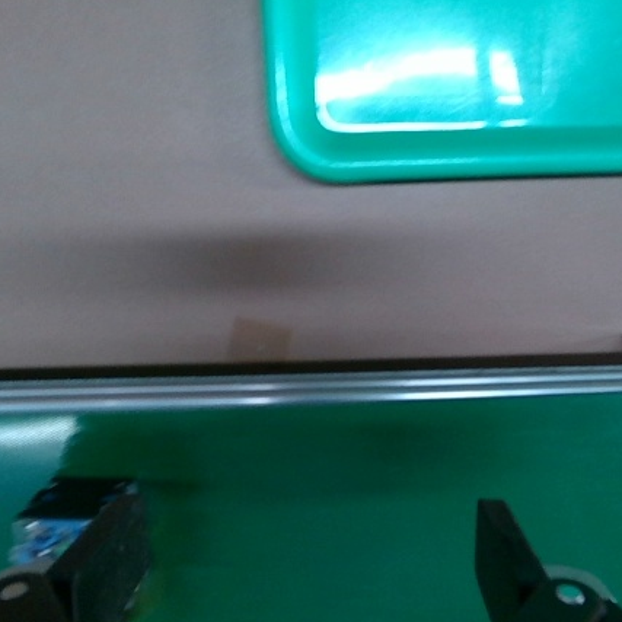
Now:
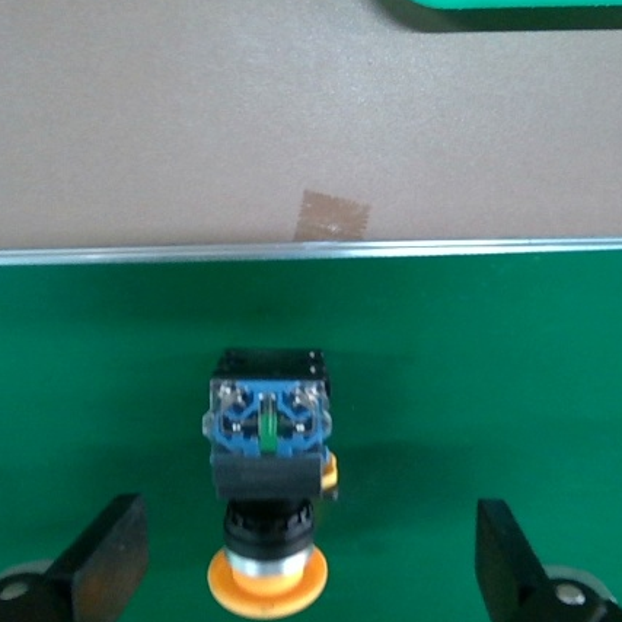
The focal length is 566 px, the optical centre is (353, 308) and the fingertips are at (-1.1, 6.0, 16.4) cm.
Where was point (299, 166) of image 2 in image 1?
[229, 297]
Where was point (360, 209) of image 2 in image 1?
[283, 331]
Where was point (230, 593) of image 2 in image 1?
out of view
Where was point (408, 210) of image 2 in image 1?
[325, 331]
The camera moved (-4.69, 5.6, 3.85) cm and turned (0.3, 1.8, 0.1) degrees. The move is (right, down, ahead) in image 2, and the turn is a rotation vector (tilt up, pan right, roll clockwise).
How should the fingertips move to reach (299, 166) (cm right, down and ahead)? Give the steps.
In image 1: (229, 297)
Lens distortion: small
Corrected for the turn = (229, 297) rotated by (-0.3, -1.8, -0.1) degrees = (210, 300)
Parallax in y = 300 - 166 = 134 px
Pixels from centre = 300 - 308 = -8 px
Depth = (focal length * move down - pixels from centre * move ahead) / parallax = (566 * 5.6 - (-8) * 3.85) / 134 = (3169.6 - (-30.8)) / 134 = 3200.4 / 134 = 23.9 cm
Right of the camera = (x - centre x) * depth / focal length = (299 - 353) * 23.9 / 566 = -2.3 cm
Down from the camera = (y - centre y) * depth / focal length = (166 - 308) * 23.9 / 566 = -6.0 cm
Offset = (right, down, depth) - fingertips = (-2.3, -6.0, 23.9) - (-1.1, 6.0, 16.4) = (-1.2, -12.0, 7.5) cm
Is that point where the fingertips would close? no
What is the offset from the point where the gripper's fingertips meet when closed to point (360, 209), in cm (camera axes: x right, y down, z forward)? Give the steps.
In image 1: (283, 331)
Lens distortion: small
Corrected for the turn = (283, 331) rotated by (-0.3, -1.8, -0.1) degrees = (265, 334)
Parallax in y = 334 - 209 = 125 px
Pixels from centre = 334 - 308 = 26 px
Depth = (focal length * move down - pixels from centre * move ahead) / parallax = (566 * 5.6 - 26 * 3.85) / 125 = (3169.6 - 100.1) / 125 = 3069.5 / 125 = 24.6 cm
Right of the camera = (x - centre x) * depth / focal length = (360 - 353) * 24.6 / 566 = 0.3 cm
Down from the camera = (y - centre y) * depth / focal length = (209 - 308) * 24.6 / 566 = -4.3 cm
Offset = (right, down, depth) - fingertips = (0.3, -4.3, 24.6) - (-1.1, 6.0, 16.4) = (1.4, -10.3, 8.2) cm
Is that point where the fingertips would close? no
